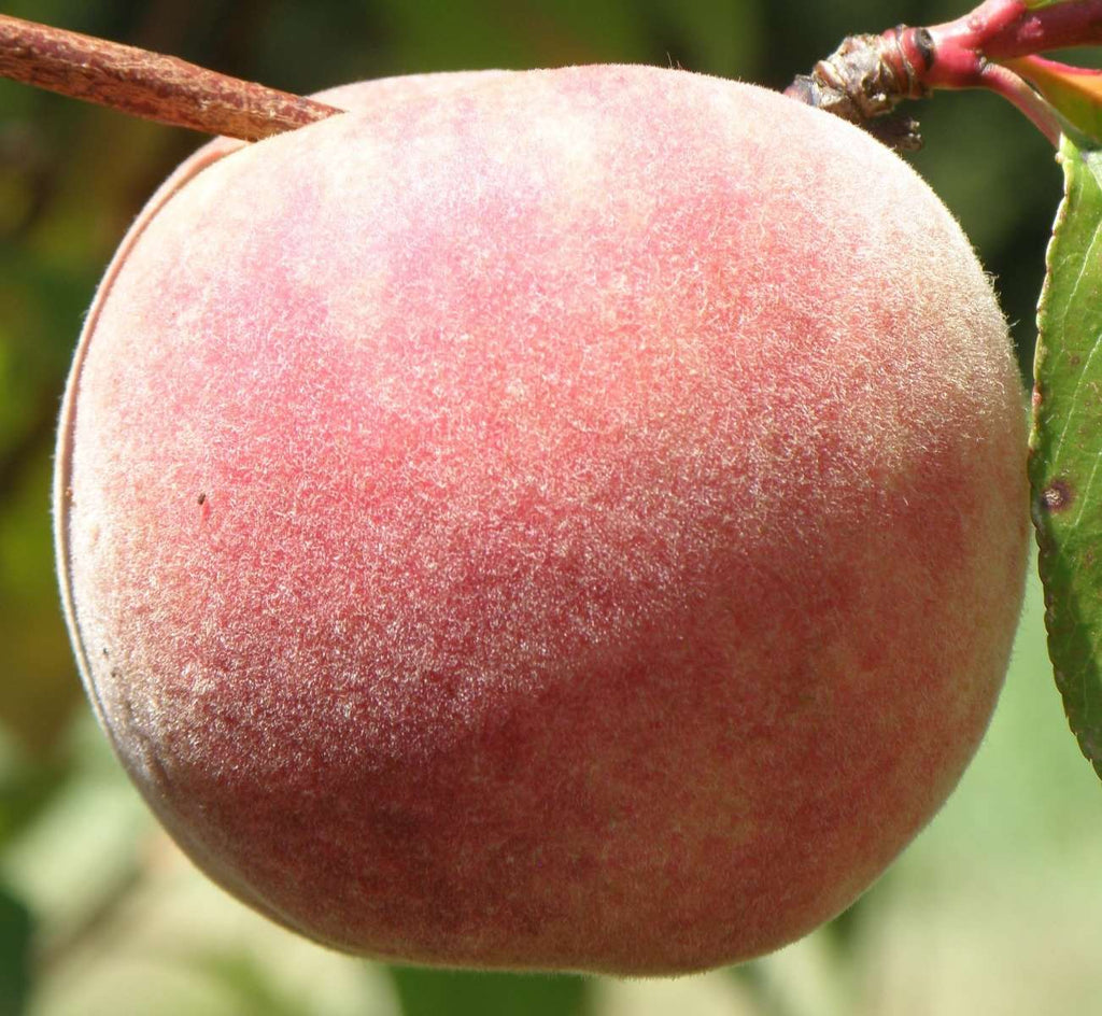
Estimate how far from the lens the ripe peach at (546, 516) is. Use a full sentence. The distance between the camera and the ripe peach at (546, 516) comes out to 0.16 m.
The point at (489, 785) is how far from the ripe peach at (546, 516)? Use a full sentence. Between the ripe peach at (546, 516) and the point at (489, 785), the distance is 0.02 m.
What's the camera depth reading for the point at (489, 785)? Use a full sentence. In this image, the depth of the point at (489, 785) is roughly 0.17 m.
What depth would a depth sensor at the camera report for the point at (941, 595)? Use a full sentence. In camera coordinates, the point at (941, 595) has a depth of 0.17 m.
I want to know how far the point at (944, 384) is from the point at (1093, 582). Use a full sentence. The distance of the point at (944, 384) from the point at (1093, 582) is about 0.02 m.
Check whether the distance from the camera to the point at (1093, 582) exceeds 0.11 m. Yes or no? yes
Compute the depth of the point at (944, 384) in camera coordinates. Use a full sentence. The z-distance from the camera to the point at (944, 384) is 0.17 m.
